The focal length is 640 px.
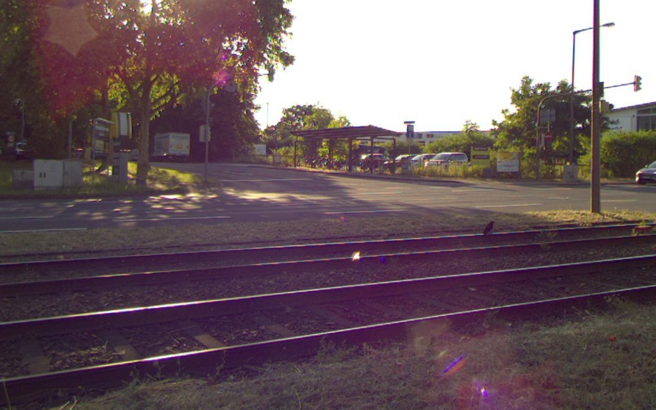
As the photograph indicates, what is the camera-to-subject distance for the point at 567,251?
11.0m

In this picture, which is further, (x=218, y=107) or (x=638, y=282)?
(x=218, y=107)

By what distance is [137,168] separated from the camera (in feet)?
126

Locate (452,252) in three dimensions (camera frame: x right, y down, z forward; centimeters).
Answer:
(202, 73, 1066)

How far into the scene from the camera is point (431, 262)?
30.8 feet

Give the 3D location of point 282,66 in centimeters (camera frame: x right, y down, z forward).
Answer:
(-355, -1022, 4818)

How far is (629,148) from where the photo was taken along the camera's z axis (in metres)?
50.8

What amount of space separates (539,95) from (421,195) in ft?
73.0

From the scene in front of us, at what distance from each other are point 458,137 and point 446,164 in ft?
77.8

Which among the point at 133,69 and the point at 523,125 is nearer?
the point at 133,69

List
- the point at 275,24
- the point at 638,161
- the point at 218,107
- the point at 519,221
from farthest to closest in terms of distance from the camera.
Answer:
the point at 218,107, the point at 638,161, the point at 275,24, the point at 519,221

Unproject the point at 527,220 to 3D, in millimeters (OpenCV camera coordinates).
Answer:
(4545, 316, 14970)

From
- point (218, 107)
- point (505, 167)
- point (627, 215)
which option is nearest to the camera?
point (627, 215)

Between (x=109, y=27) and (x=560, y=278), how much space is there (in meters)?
32.7

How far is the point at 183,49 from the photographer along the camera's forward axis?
35151 millimetres

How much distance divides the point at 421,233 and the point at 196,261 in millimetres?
4688

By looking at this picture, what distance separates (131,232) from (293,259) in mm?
3292

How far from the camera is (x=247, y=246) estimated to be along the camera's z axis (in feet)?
33.6

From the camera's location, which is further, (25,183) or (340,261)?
(25,183)

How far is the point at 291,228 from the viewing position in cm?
1213

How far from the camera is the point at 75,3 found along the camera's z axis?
2911 centimetres

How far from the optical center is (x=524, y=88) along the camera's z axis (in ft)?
160

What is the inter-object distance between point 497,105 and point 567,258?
138 feet
